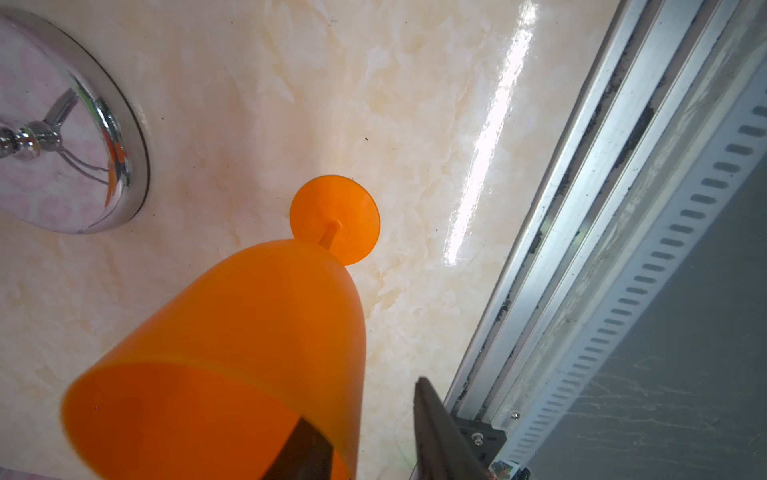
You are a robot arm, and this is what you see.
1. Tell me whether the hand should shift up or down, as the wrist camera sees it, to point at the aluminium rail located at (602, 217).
up
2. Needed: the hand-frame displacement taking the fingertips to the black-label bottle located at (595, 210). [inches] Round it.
not in view
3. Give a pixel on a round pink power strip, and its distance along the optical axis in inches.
not in frame
